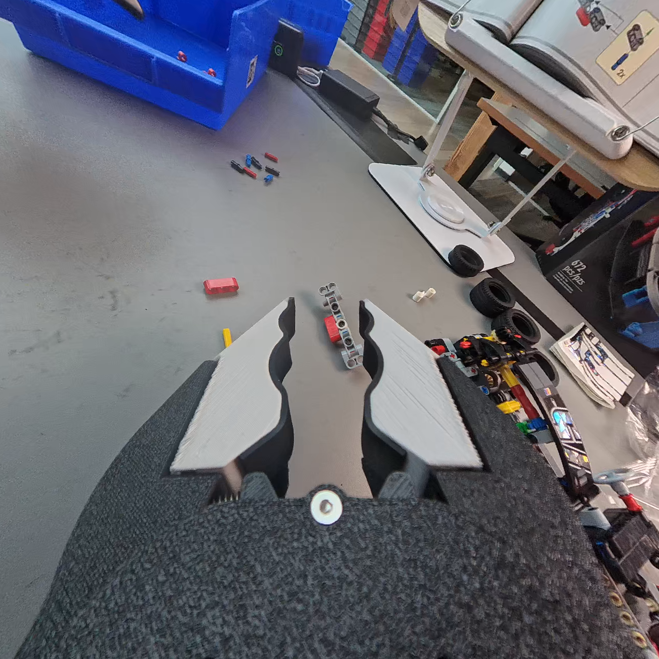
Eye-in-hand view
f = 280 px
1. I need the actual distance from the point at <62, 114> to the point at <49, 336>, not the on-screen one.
23.1 centimeters.
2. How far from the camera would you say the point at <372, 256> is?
29.7 centimeters.
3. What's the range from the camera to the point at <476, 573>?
4.4 centimeters.
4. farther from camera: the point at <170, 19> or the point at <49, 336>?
The point at <170, 19>.
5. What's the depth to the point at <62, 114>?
24.5 centimeters.
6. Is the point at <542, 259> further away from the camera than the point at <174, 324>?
Yes.
